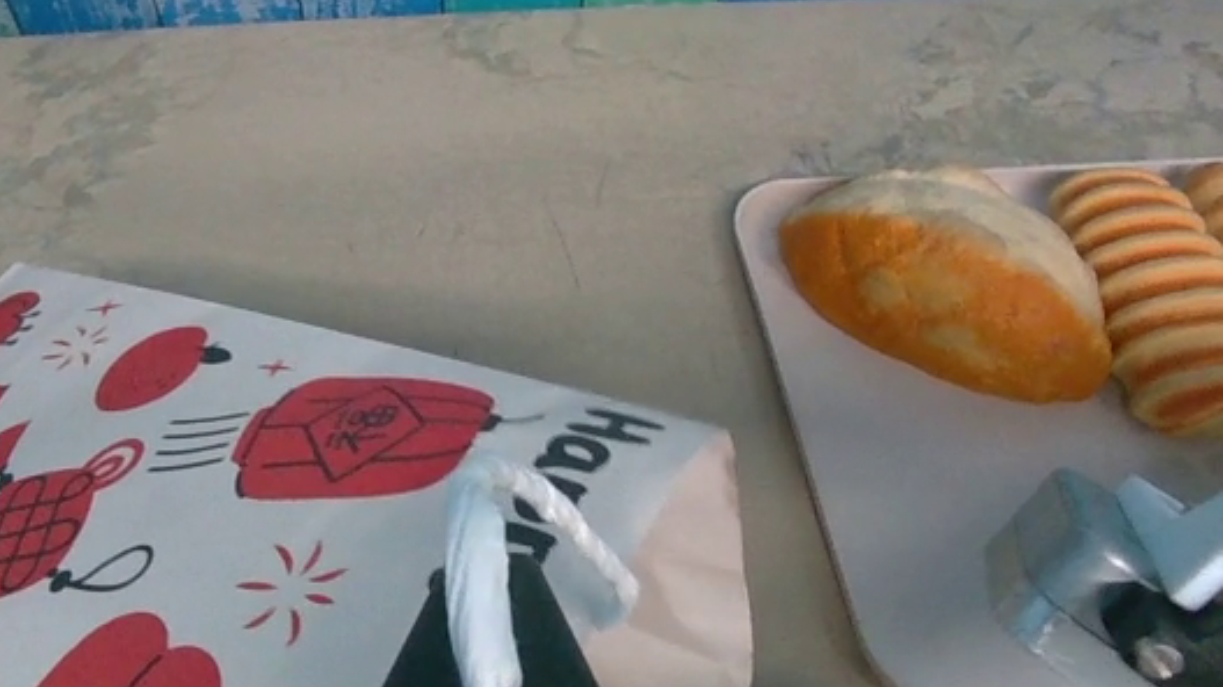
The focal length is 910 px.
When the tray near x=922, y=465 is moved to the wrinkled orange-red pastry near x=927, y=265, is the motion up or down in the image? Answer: up
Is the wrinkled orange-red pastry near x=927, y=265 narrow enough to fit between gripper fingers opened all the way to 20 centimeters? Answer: Yep
